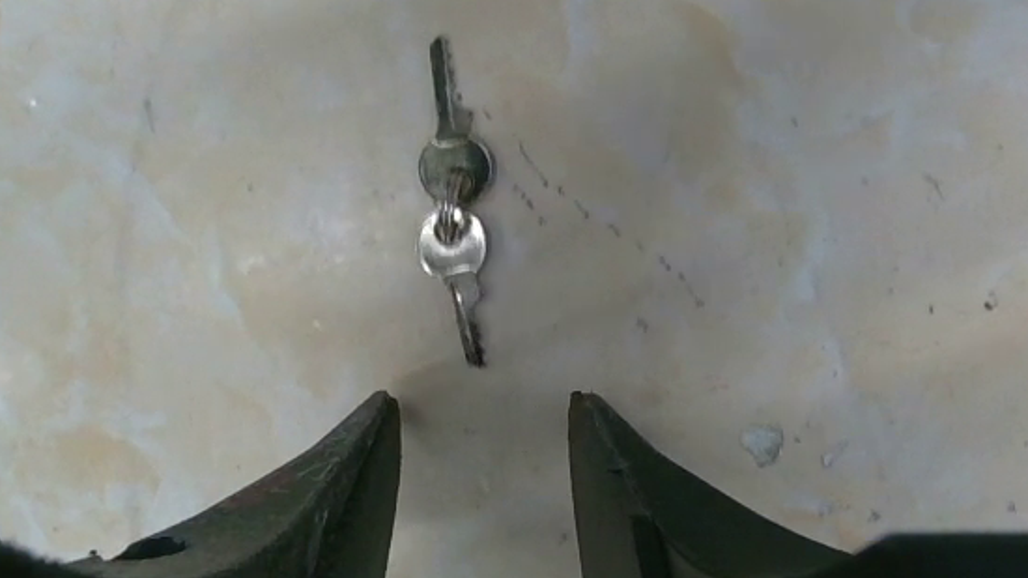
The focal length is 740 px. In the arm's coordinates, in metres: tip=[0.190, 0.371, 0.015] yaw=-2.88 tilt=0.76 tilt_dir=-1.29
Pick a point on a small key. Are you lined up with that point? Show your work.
Small key: at (455, 262)
Going straight down, the gripper lands at: (488, 402)
Error right in the picture ≈ -0.007 m
Error up in the picture ≈ 0.030 m
Picture right, in the arm's axes = (cos(yaw), sin(yaw)) = (cos(-2.88), sin(-2.88)) = (-0.966, -0.259)
Picture up, in the arm's axes = (-sin(yaw), cos(yaw)) = (0.259, -0.966)
Move = error right · picture right + error up · picture up = -0.007 · (-0.966, -0.259) + 0.030 · (0.259, -0.966) = (0.015, -0.027) m
Target = tip + move = (0.190, 0.371) + (0.015, -0.027) = (0.205, 0.344) m
Length of the move = √(0.015² + (-0.027)²) = 0.031 m
Lined up (within 0.02 m)? 0.031 ≥ 0.02, so no
